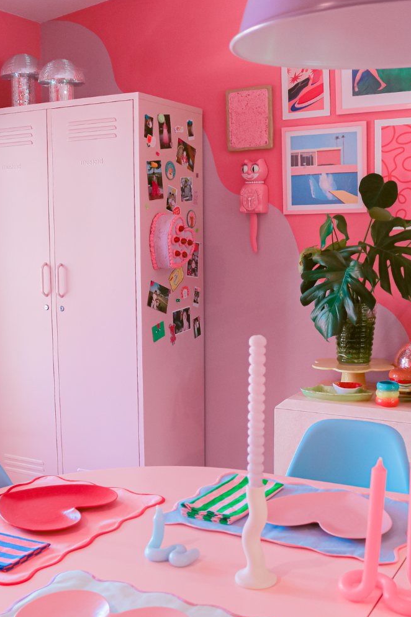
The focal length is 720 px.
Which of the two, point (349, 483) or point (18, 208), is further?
point (18, 208)

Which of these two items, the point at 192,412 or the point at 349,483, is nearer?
the point at 349,483

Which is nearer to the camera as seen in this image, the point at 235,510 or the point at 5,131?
the point at 235,510

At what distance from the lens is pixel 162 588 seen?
125 cm

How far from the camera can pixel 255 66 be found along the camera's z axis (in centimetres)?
327

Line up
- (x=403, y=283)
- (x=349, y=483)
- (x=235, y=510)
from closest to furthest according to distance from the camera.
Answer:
(x=235, y=510) < (x=349, y=483) < (x=403, y=283)

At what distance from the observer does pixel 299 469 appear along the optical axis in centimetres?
202

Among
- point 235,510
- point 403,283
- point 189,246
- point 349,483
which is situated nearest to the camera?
point 235,510

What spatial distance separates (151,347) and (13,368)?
0.73 metres

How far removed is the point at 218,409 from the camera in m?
3.49

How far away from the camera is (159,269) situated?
10.1ft

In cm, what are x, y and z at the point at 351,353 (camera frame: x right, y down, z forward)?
(57, 18, 285)

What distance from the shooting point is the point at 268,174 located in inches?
129

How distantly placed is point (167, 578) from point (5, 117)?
252 cm

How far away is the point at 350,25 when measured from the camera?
131 centimetres

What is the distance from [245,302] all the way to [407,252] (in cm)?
88

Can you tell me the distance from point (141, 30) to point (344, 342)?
179cm

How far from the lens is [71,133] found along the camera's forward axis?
3.11 meters

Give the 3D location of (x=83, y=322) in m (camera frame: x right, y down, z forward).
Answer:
(-0.53, 0.06, 3.14)

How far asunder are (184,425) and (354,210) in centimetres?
123

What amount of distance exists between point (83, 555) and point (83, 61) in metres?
2.83

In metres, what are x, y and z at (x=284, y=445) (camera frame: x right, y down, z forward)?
(0.31, 0.54, 2.81)

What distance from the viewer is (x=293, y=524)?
1.50 m
